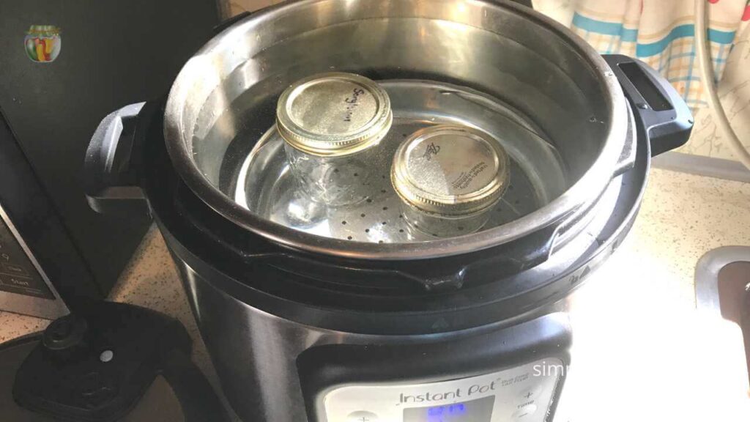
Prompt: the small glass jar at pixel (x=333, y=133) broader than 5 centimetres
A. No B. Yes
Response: B.

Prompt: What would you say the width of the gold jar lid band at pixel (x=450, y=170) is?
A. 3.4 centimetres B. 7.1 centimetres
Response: B.

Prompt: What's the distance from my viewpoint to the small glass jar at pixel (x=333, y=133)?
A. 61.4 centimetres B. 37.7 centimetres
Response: A.

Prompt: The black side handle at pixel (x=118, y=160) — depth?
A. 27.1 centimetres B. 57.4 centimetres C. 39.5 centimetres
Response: B.

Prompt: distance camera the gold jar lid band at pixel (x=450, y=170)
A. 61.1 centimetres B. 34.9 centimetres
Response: A.

